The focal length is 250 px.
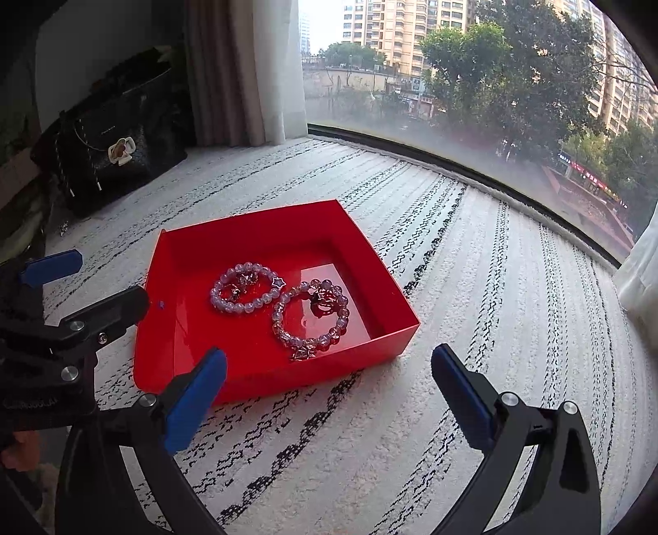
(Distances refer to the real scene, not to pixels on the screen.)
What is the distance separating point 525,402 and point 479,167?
50.1cm

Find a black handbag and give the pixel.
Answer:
(119, 152)

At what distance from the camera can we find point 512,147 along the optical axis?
1.260 ft

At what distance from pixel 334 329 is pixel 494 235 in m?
0.32

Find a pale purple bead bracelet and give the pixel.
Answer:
[245, 288]

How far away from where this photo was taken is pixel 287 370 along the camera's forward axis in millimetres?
146

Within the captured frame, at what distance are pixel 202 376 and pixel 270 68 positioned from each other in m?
0.65

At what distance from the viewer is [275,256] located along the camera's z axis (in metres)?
0.28

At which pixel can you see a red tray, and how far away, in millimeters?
[254, 222], 261 millimeters

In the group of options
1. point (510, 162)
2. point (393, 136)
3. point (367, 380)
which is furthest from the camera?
point (393, 136)

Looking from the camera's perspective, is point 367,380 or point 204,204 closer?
point 367,380

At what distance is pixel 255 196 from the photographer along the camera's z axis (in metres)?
0.39

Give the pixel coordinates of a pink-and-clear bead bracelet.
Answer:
(308, 319)

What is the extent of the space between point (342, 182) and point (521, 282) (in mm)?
335

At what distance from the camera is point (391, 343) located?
0.17m

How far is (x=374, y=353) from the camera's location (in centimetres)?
17.4

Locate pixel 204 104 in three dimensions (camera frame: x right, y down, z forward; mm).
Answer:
(-334, -463, 516)

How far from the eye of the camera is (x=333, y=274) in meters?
0.27

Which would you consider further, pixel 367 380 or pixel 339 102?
pixel 339 102

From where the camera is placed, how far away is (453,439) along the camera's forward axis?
15.0 cm

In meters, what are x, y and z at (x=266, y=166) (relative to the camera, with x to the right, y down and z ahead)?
(-0.125, -0.221, 0.480)
